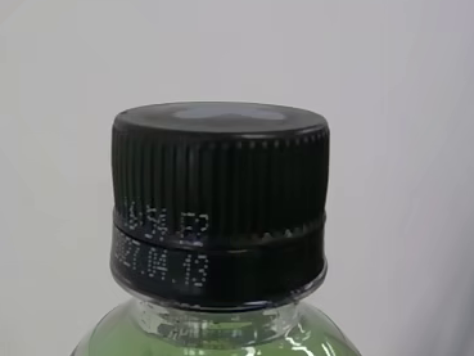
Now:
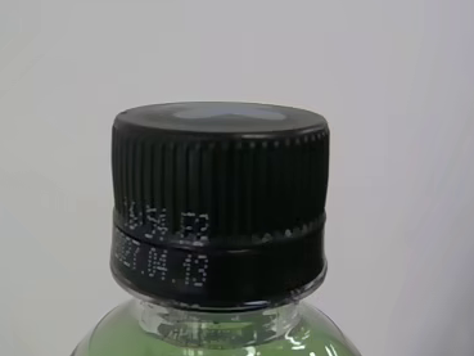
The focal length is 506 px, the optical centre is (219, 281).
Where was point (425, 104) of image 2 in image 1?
[411, 118]
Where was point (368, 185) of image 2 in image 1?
[358, 198]
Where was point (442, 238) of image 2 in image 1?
[428, 236]
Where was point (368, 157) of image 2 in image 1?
[357, 173]
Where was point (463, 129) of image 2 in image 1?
[447, 135]
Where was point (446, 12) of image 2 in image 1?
[430, 31]
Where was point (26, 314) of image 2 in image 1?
[62, 347]
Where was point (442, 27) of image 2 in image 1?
[427, 46]
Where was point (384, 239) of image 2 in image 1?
[374, 244]
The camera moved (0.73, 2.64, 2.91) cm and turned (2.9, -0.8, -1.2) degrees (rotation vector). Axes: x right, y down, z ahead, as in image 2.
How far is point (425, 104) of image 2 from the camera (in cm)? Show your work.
Match in image 1: (411, 118)
Lens distortion: small
Corrected for the turn = (411, 118) rotated by (-2.9, 0.8, 1.2) degrees = (419, 149)
Parallax in y = 149 − 104 = 45 px
Pixels from centre = 149 − 281 = -132 px
Depth = (focal length × move down − pixels from centre × move ahead) / parallax = (506 × 2.64 − (-132) × 2.91) / 45 = (1335.84 − (-384.12)) / 45 = 1719.96 / 45 = 38.2 cm
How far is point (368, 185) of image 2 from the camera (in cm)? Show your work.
Match in image 1: (358, 198)
Lens distortion: small
Corrected for the turn = (358, 198) rotated by (-2.9, 0.8, 1.2) degrees = (366, 227)
Parallax in y = 227 − 185 = 42 px
Pixels from centre = 227 − 281 = -54 px
Depth = (focal length × move down − pixels from centre × move ahead) / parallax = (506 × 2.64 − (-54) × 2.91) / 42 = (1335.84 − (-157.14)) / 42 = 1492.98 / 42 = 35.5 cm
